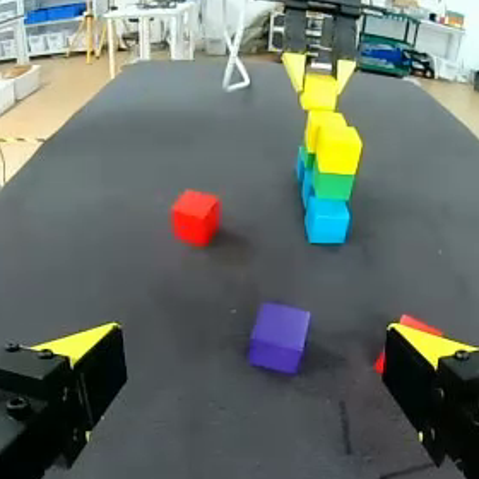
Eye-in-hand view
Before I pick it up, is the purple cube at (277, 342) wider than 0.056 metres?
[A] Yes [B] No
B
Which one is farther, camera-wise: the purple cube at (277, 342) or the bright yellow cube at (319, 96)?
[A] the bright yellow cube [B] the purple cube
A
What is the distance between the camera and the red cube at (194, 211)?
[A] 0.175 metres [B] 0.716 metres [C] 0.280 metres [D] 0.447 metres
C
